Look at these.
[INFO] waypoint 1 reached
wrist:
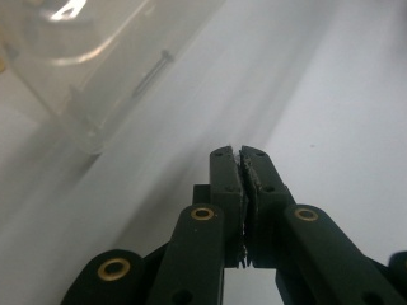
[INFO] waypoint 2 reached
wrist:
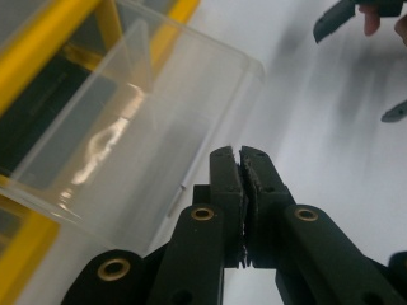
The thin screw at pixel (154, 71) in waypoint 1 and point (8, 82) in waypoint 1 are 2.8 inches apart.
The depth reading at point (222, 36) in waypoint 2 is 11.8 inches.
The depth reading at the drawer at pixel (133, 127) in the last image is 9.7 inches.
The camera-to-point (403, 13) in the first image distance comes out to 7.4 inches.
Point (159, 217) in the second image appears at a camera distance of 8.6 inches.
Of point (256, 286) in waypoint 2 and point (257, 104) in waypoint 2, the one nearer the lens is point (256, 286) in waypoint 2.
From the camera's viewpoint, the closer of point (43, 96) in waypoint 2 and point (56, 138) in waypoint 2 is point (56, 138) in waypoint 2.
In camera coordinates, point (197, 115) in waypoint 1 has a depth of 5.7 inches.
